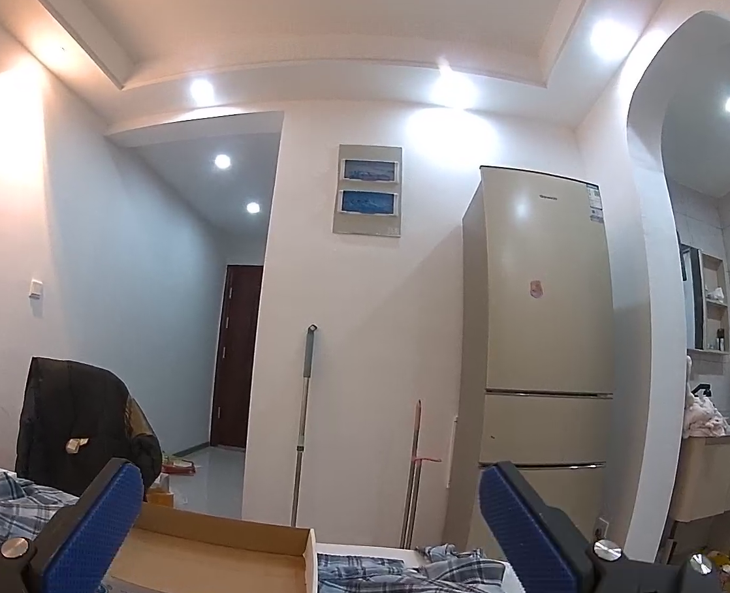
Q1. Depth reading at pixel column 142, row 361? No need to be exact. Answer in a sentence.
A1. The depth of pixel column 142, row 361 is 2.8 metres.

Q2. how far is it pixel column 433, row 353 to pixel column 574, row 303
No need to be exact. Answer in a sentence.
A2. A straight line from pixel column 433, row 353 to pixel column 574, row 303 would be 0.7 metres long.

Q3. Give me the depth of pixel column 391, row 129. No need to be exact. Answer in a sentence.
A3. From where the picture was taken, pixel column 391, row 129 is about 2.0 metres away.

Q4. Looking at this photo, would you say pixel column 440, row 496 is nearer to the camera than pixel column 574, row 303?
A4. No

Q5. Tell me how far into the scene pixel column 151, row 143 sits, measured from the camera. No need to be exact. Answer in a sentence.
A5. Pixel column 151, row 143 sits 2.3 metres from the camera.

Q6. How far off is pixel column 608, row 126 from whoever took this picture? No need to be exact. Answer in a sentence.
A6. Pixel column 608, row 126 lies at roughly 1.7 metres from the camera.

